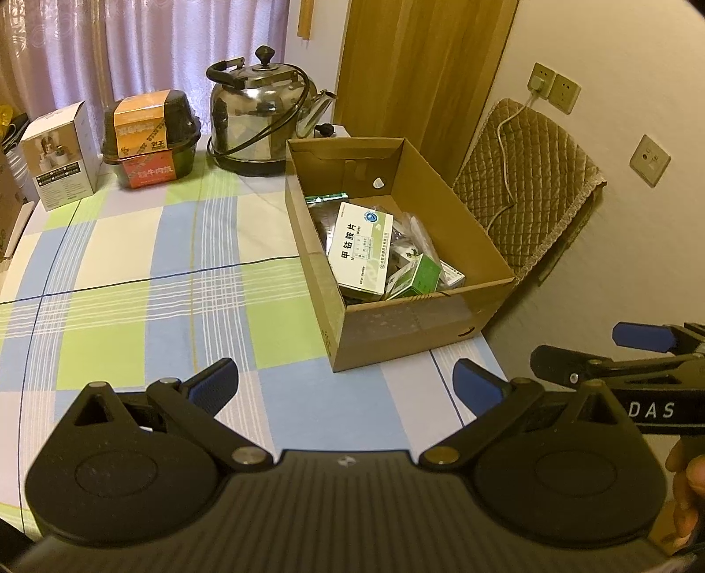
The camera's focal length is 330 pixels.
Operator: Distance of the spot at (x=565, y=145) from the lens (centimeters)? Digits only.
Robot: 61.0
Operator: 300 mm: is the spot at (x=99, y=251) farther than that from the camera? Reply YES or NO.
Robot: YES
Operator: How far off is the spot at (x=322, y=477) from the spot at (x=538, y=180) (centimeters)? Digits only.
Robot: 86.5
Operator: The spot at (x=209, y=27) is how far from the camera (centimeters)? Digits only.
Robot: 103.9
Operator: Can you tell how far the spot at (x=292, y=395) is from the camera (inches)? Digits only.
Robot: 14.0
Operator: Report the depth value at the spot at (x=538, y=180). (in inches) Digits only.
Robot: 27.7
